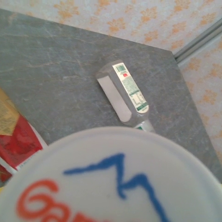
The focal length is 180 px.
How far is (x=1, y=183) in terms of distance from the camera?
0.253 metres

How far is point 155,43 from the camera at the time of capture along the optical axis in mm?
624

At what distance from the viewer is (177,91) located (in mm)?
609

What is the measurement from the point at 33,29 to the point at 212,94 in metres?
0.601

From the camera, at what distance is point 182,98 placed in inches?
23.95

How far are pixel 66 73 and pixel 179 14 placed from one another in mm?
384

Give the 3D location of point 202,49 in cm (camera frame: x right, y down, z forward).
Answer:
(34.1, -22.9, 66.7)

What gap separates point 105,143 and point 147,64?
0.533m

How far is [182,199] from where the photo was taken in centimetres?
6.2

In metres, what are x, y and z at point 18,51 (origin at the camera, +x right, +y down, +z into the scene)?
(-0.176, -0.113, 0.346)

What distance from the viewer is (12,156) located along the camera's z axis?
217 millimetres

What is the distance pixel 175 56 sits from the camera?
728 mm

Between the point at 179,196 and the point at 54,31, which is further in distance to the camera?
the point at 54,31

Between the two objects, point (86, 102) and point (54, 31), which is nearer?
point (86, 102)

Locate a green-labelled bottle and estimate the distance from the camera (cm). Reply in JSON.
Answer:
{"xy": [124, 90], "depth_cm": 37.2}

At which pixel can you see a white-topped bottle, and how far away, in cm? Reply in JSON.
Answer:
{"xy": [117, 175], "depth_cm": 6.7}

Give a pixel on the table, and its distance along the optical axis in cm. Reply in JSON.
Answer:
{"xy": [52, 69], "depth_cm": 37.2}

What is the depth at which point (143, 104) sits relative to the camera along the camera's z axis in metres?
0.387

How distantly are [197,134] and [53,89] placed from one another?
1.502 ft

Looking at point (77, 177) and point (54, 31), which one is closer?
point (77, 177)
